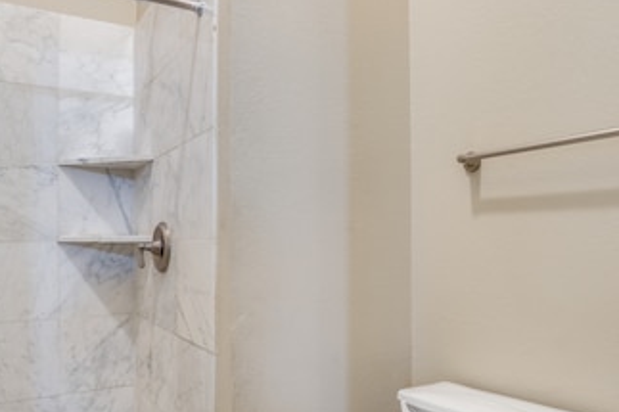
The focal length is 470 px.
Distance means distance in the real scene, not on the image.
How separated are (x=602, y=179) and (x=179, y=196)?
108cm

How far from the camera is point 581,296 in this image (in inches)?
39.6

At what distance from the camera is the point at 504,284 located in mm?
1156

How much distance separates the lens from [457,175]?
4.29ft

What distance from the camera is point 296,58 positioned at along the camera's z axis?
1265 millimetres

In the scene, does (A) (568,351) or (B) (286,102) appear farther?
(B) (286,102)

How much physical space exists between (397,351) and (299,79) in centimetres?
81

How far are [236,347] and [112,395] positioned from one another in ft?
3.25

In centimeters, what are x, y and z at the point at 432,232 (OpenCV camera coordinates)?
(34, 8, 136)

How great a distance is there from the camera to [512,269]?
3.75ft

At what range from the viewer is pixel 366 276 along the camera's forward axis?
1331 mm

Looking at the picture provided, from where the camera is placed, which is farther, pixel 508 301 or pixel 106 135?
pixel 106 135

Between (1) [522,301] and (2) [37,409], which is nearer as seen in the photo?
(1) [522,301]

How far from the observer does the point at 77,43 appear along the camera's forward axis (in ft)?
6.06

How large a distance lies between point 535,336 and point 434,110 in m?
0.66

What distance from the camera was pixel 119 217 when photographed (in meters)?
1.86

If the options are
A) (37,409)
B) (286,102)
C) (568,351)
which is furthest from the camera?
(37,409)

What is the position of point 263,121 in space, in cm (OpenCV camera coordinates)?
(-12, -20, 120)

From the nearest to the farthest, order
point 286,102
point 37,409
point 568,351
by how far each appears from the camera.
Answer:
point 568,351, point 286,102, point 37,409

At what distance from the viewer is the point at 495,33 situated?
1.24m

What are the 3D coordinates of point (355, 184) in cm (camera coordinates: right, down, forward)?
(12, -5, 133)

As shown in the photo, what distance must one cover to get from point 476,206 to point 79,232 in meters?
1.43

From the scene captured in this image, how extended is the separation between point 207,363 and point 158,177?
2.34 ft
